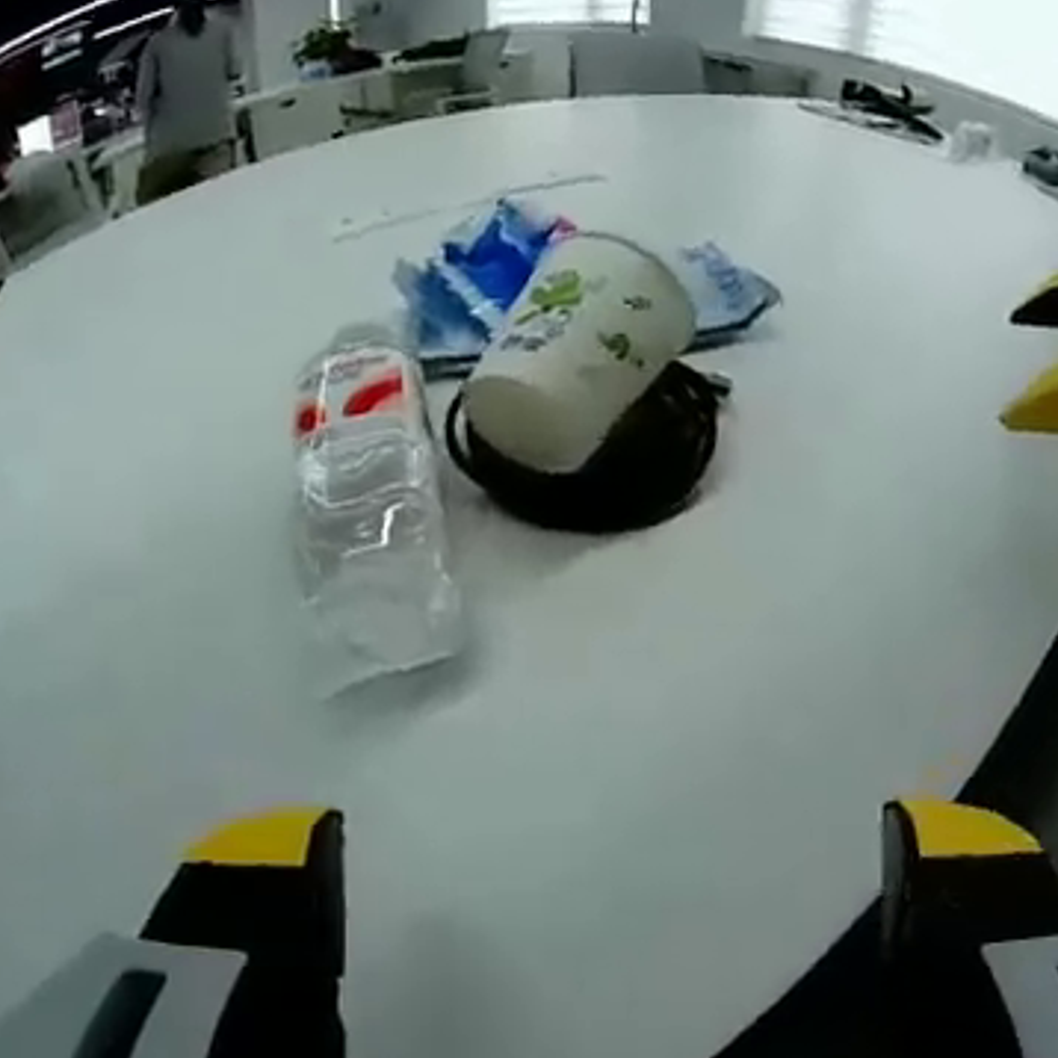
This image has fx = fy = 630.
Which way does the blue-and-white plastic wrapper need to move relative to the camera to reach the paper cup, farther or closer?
closer
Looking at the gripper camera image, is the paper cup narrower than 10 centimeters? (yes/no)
yes
